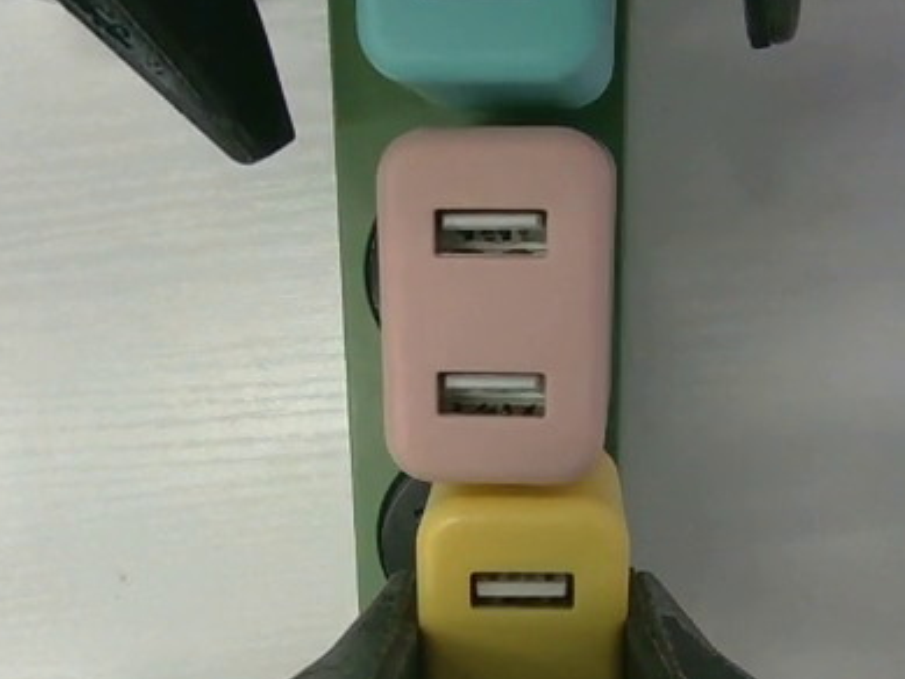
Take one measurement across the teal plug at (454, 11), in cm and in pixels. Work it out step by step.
True size ~ 2.7 cm
Opposite edges: (357, 11), (615, 11)
Size in pixels = 615 - 357 = 258 px
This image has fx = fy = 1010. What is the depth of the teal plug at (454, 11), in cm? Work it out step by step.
Depth = focal length * true size / size in pixels = 1010 * 2.7 / 258 = 10.6 cm
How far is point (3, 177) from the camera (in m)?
0.194
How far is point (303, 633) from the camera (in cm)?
21.5
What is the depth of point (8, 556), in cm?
21.9
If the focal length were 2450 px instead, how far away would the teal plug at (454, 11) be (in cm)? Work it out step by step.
Depth = focal length * true size / size in pixels = 2450 * 2.7 / 258 = 25.6 cm
